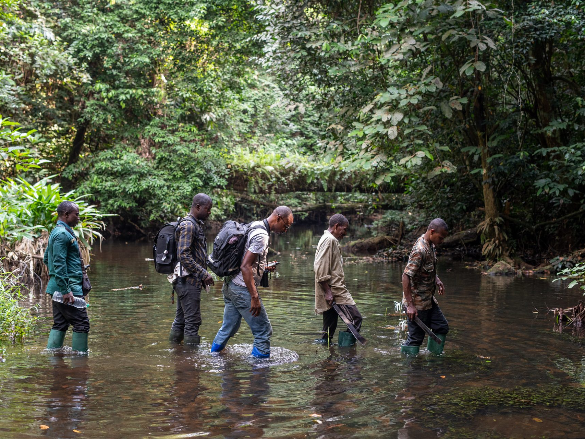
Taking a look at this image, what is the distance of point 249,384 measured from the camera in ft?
19.2

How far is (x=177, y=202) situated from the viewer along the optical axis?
888 inches

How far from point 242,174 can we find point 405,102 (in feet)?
48.2

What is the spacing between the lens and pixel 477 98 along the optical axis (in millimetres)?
16013

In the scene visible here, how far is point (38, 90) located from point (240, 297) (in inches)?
726

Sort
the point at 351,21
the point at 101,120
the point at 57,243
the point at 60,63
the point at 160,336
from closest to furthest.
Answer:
the point at 57,243
the point at 160,336
the point at 351,21
the point at 60,63
the point at 101,120

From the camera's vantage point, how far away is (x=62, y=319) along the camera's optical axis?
22.4 ft

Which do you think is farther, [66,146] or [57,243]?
[66,146]

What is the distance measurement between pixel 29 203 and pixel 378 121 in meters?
7.01

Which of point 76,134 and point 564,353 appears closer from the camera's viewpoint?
point 564,353

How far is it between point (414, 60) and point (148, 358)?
11.9m

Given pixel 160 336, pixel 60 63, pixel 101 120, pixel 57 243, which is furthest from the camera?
pixel 101 120

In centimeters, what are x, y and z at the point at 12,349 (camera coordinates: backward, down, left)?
(-700, 151, 324)

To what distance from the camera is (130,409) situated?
16.5ft

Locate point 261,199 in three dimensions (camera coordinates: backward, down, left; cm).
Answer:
(-2904, -98, 147)

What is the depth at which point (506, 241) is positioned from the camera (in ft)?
53.6

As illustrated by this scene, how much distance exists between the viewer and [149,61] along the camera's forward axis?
21.6m

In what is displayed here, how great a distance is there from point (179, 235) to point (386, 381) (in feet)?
9.52

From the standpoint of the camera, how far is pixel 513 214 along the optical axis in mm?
17804

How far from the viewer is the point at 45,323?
8599 mm

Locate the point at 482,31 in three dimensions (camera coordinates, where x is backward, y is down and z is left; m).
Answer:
(-13.36, -4.16, -4.20)

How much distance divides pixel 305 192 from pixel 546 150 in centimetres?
1493
